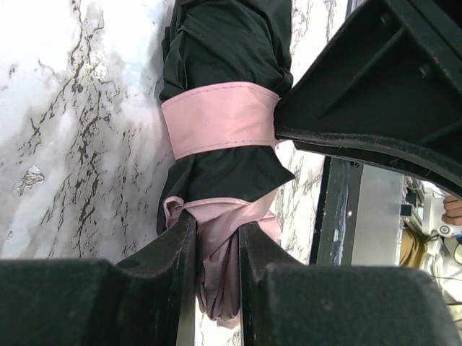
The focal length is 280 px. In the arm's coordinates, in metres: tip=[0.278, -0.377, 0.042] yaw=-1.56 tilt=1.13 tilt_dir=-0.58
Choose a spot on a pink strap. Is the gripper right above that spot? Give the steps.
Pink strap: pixel (224, 115)
Spot straight below the gripper: (220, 211)
Error right in the picture: about -0.010 m
Error up in the picture: about 0.047 m
Picture right, in the arm's axes = (cos(yaw), sin(yaw)) = (cos(-1.56), sin(-1.56)) = (0.011, -1.000)
Picture up, in the arm's axes = (-sin(yaw), cos(yaw)) = (1.000, 0.011)
Move = error right * picture right + error up * picture up = -0.010 * (0.011, -1.000) + 0.047 * (1.000, 0.011) = (0.047, 0.011) m
Goal = tip + move = (0.278, -0.377) + (0.047, 0.011) = (0.325, -0.366) m
Length of the move = sqrt(0.047^2 + 0.011^2) = 0.048 m
Lined up (within 0.02 m)? 0.048 >= 0.02, so no
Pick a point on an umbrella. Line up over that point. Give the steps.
Umbrella: pixel (227, 55)
Spot straight below the gripper: (220, 211)
Error right in the picture: about -0.008 m (measured parallel to the ground, though from here the point appears right of the landing spot)
Error up in the picture: about 0.076 m
Picture right, in the arm's axes = (cos(yaw), sin(yaw)) = (cos(-1.56), sin(-1.56)) = (0.011, -1.000)
Picture up, in the arm's axes = (-sin(yaw), cos(yaw)) = (1.000, 0.011)
Move = error right * picture right + error up * picture up = -0.008 * (0.011, -1.000) + 0.076 * (1.000, 0.011) = (0.076, 0.009) m
Goal = tip + move = (0.278, -0.377) + (0.076, 0.009) = (0.354, -0.368) m
Length of the move = sqrt(0.076^2 + 0.009^2) = 0.077 m
Lined up to begin with (within 0.02 m)? 0.077 >= 0.02, so no
